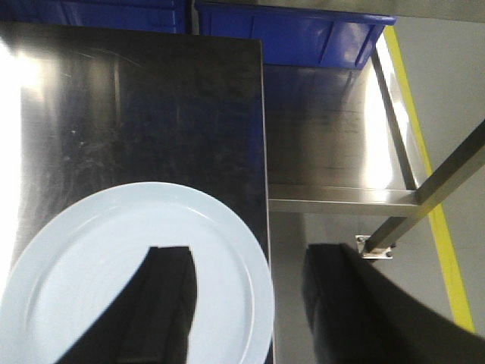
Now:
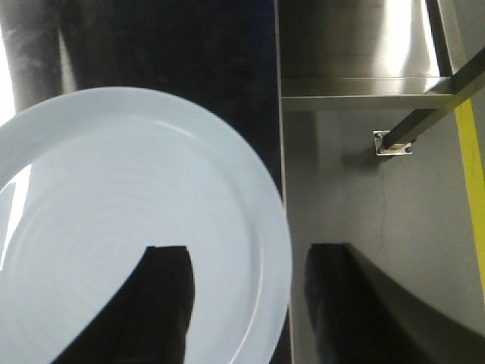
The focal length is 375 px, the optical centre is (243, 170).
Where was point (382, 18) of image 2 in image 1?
[356, 140]
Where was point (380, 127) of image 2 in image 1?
[362, 232]
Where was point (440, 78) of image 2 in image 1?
[407, 191]
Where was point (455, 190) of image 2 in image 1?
[437, 297]
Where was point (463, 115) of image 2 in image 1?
[437, 225]
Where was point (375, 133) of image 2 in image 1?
[357, 237]
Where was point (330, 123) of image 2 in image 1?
[317, 227]
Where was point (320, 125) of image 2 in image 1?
[308, 228]
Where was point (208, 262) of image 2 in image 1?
[210, 309]
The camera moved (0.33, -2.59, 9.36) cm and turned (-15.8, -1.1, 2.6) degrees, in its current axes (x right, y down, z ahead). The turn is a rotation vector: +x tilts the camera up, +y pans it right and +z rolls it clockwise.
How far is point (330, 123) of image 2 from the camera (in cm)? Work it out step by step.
Same point in image 1: (317, 227)
Lens distortion: small
With the camera's turn undone = (317, 227) rotated by (15.8, 1.1, -2.6) degrees = (325, 119)
Shift in x = 325 - 330 = -5 px, too small to triangulate
Estimated depth ≈ 117.2 cm
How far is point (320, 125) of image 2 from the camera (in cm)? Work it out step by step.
Same point in image 1: (308, 228)
Lens distortion: small
With the camera's turn undone = (308, 228) rotated by (15.8, 1.1, -2.6) degrees = (315, 121)
Shift in x = 315 - 320 = -5 px, too small to triangulate
Estimated depth ≈ 117.0 cm
